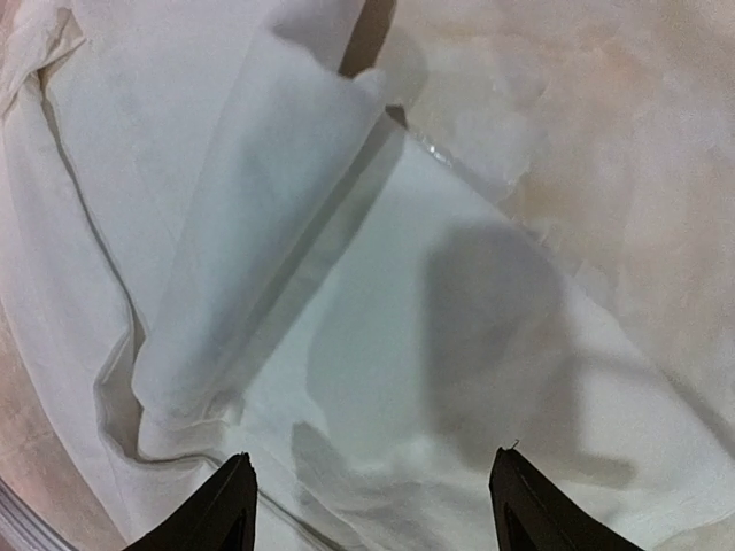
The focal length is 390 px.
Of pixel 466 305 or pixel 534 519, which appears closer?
pixel 534 519

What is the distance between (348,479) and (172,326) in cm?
8.2

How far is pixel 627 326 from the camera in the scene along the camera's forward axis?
10.3cm

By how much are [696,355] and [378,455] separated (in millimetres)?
115

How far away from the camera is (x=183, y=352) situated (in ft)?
0.299

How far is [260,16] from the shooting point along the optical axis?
11.5cm

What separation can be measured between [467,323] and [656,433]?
8.1 cm

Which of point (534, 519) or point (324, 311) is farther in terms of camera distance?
point (324, 311)

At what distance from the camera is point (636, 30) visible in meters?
0.091

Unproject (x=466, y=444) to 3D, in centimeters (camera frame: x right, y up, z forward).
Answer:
(3.2, -5.6, 11.7)

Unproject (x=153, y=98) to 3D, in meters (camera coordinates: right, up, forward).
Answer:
(-0.084, 0.069, 0.126)

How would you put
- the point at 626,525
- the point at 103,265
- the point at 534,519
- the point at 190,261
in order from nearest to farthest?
the point at 534,519 → the point at 190,261 → the point at 626,525 → the point at 103,265

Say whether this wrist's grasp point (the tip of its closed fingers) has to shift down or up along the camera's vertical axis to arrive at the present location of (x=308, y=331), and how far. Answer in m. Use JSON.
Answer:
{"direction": "up", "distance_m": 0.034}

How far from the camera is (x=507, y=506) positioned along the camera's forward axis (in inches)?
3.12

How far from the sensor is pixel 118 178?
0.437ft

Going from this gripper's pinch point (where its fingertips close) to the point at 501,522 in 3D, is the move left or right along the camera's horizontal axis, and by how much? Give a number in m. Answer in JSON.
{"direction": "right", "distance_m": 0.032}

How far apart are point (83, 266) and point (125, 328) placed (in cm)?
3.7

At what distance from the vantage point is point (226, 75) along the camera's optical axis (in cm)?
11.9

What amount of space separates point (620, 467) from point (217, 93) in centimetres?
19.3

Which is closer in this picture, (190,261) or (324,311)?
(190,261)

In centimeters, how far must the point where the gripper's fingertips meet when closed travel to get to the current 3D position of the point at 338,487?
4.5

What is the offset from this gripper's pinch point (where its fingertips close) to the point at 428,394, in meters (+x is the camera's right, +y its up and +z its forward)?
(0.017, 0.015, 0.025)

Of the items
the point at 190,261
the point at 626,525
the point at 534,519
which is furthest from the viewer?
the point at 626,525

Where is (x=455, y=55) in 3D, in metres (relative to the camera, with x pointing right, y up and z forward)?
(0.026, 0.067, 0.106)

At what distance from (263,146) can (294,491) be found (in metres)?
0.125

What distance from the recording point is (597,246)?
0.337 ft

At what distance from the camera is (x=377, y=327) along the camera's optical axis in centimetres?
11.9
